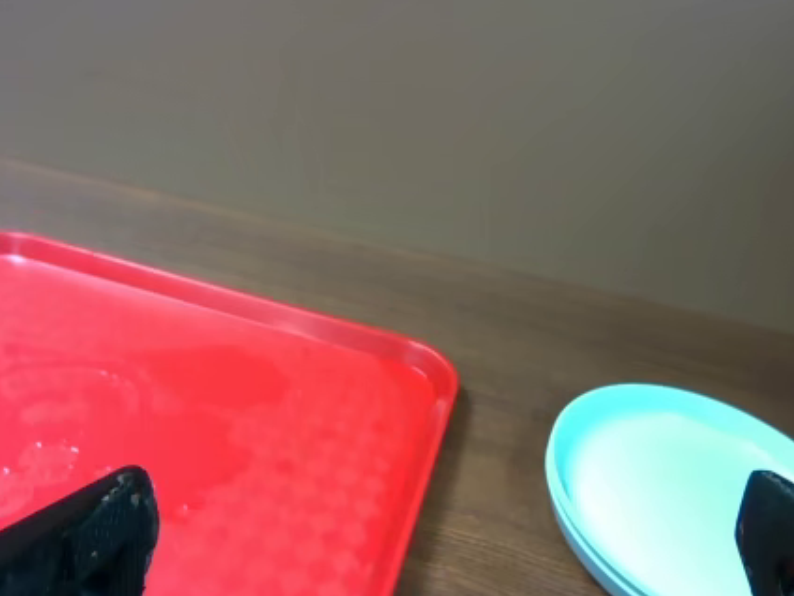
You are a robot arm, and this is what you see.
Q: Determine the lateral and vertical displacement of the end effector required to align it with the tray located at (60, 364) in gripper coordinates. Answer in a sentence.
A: The in-plane displacement from the gripper axis to the tray located at (60, 364) amounts to 24.4 centimetres left and 13.6 centimetres down.
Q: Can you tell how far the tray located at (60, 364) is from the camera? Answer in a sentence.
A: In camera coordinates, the tray located at (60, 364) has a depth of 37.8 centimetres.
